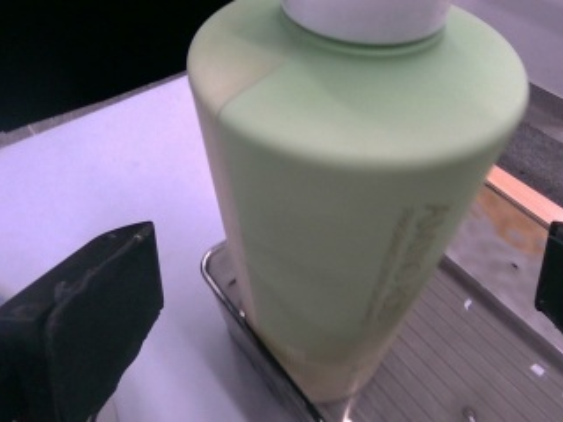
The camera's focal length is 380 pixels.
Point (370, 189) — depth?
The depth is 0.071 m.
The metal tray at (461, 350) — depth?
The depth is 0.222 m.
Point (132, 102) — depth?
The depth is 0.381 m.
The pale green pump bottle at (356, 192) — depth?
The depth is 0.073 m.
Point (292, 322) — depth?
The depth is 0.127 m.
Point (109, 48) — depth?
The depth is 0.995 m.
